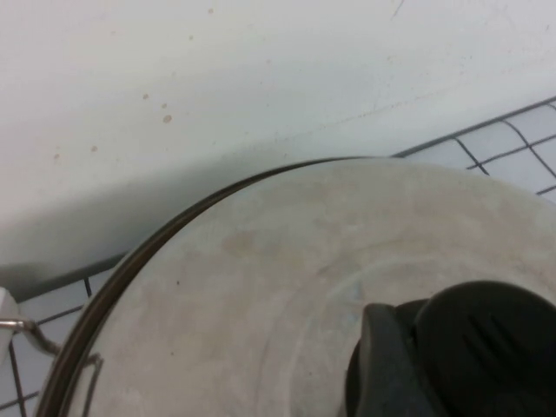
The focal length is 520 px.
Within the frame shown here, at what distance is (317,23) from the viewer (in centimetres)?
30.6

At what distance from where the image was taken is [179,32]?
26.7cm

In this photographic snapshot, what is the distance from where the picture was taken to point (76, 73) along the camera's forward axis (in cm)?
25.9

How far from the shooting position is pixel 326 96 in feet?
1.19

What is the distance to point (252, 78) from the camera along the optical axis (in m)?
0.32

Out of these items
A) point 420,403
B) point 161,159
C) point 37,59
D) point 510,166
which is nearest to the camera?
point 420,403

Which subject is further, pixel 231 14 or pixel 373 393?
pixel 231 14

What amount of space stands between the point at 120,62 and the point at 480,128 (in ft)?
1.27

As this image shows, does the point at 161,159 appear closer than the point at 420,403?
No

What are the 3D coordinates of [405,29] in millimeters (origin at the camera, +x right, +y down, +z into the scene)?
(85, -122, 346)

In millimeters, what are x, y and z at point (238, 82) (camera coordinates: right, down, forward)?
(-22, -79, 313)

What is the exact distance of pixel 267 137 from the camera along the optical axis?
0.37m

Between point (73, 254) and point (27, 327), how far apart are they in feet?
0.20

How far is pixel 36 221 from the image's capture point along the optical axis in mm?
335

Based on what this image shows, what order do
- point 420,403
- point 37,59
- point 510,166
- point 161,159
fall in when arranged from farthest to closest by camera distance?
point 510,166
point 161,159
point 37,59
point 420,403

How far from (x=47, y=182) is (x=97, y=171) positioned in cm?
2.9

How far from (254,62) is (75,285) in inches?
7.44

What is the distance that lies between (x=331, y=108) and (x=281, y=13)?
10.3 cm

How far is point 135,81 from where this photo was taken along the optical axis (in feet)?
0.92

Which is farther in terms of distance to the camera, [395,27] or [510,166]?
[510,166]

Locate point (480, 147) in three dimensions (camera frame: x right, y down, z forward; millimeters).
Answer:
(200, -66, 512)

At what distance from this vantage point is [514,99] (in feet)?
1.68

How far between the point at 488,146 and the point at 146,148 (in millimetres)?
344
